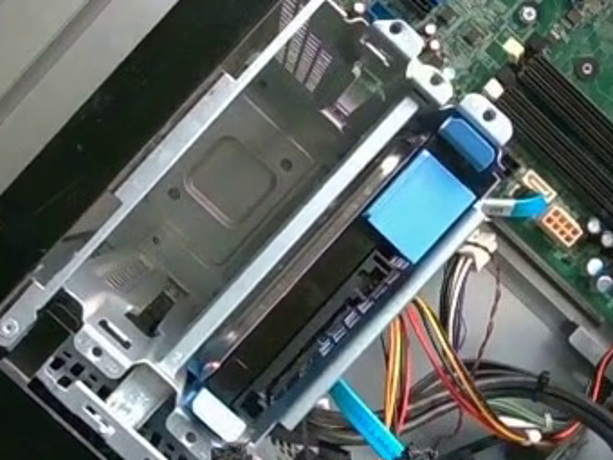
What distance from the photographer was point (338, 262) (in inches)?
8.25

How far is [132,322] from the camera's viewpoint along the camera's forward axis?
9.32 inches

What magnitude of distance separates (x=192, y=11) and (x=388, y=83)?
72mm

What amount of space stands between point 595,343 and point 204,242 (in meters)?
0.202

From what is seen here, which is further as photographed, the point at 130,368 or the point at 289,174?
the point at 289,174

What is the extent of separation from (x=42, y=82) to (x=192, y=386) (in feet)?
0.691

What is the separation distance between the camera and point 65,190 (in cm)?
18.2

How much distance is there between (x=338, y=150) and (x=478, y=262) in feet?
0.285

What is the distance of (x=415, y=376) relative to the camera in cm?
33.9

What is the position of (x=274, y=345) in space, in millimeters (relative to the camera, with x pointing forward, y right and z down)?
(209, -9, 34)

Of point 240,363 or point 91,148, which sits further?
point 240,363

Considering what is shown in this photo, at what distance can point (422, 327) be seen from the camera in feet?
0.977

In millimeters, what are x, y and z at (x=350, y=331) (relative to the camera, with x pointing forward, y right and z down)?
(216, 13, 30)

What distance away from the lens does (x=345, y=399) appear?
0.256 m

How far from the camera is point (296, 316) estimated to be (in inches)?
8.24

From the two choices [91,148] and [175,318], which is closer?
[91,148]

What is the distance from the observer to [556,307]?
0.368 m

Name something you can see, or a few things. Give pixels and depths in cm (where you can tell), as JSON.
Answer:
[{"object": "drive cage", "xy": [231, 172], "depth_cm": 35.8}, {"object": "disk", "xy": [320, 316], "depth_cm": 21.0}, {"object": "power cables", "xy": [393, 368]}]
